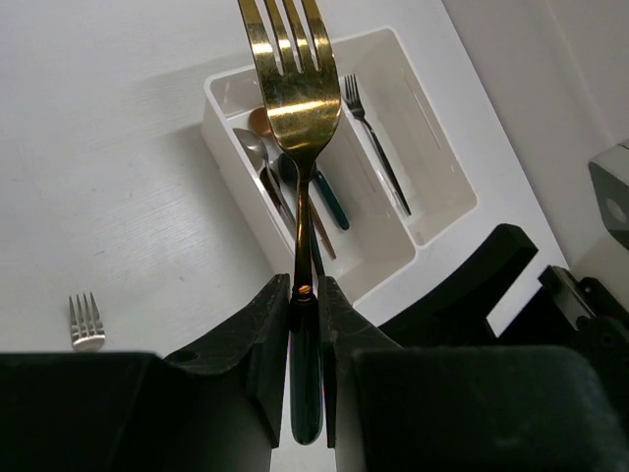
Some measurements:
The 3D distance between point (355, 65) and point (35, 63) comes to 0.376 metres.
In camera coordinates, point (355, 65) has a depth of 0.538 metres.
The camera is separated from point (436, 322) by 0.186 metres.
Of point (209, 296) and point (406, 285), the more distant from the viewpoint is point (406, 285).
In the real scene, point (406, 285) and point (145, 220) are separated by 0.350 metres, point to point.
The z-distance from the camera to point (35, 63) is 0.378 metres.
